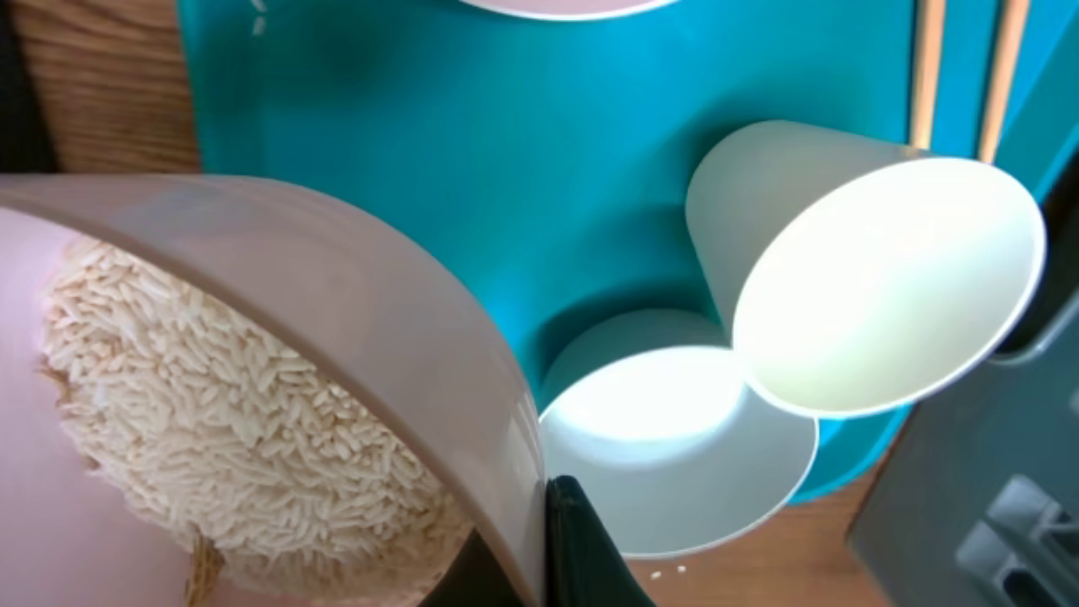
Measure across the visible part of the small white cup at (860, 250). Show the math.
True size ≈ 7.7 cm
Endpoints: (824, 417), (884, 142)
Size in pixels = √((884 - 824)² + (417 - 142)²) = 281 px
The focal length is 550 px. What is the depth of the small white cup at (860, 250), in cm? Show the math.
Distance from the camera = focal length · true size / size in pixels = 550 · 7.7 / 281 = 15.1 cm
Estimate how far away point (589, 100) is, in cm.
19.1
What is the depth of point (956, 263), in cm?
15.0
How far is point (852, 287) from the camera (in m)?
0.169
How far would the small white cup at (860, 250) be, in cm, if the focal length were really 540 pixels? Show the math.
Distance from the camera = focal length · true size / size in pixels = 540 · 7.7 / 281 = 14.8 cm
